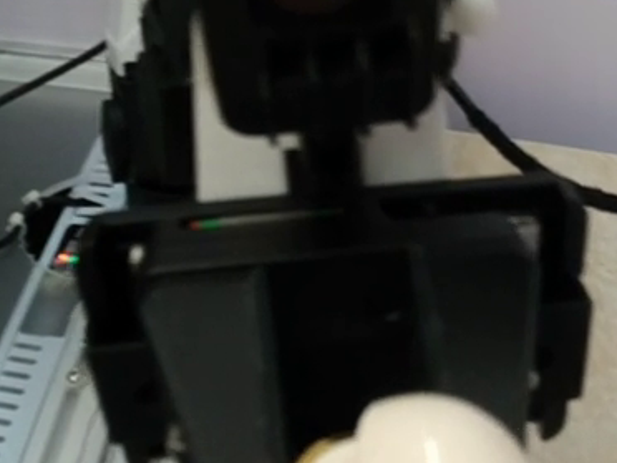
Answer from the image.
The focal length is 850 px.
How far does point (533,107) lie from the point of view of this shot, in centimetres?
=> I'd say 71.5 cm.
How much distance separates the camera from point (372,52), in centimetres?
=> Depth: 11.9 cm.
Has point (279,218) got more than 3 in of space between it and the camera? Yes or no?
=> Yes.
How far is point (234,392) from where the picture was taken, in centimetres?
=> Somewhere near 12.6 cm.
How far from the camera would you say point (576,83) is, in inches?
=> 27.3 in or so.
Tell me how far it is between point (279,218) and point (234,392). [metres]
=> It comes to 0.043 m.
